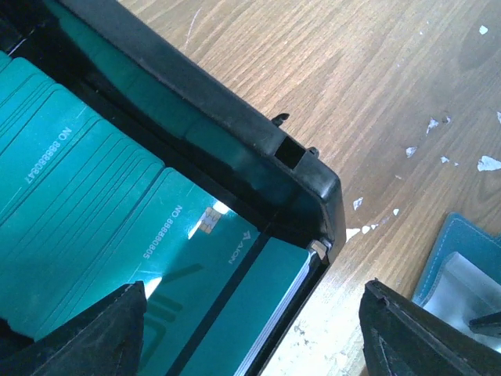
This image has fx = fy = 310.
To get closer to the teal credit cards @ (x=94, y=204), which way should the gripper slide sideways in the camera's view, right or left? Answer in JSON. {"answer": "left"}
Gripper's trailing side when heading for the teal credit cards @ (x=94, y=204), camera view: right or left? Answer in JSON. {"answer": "right"}
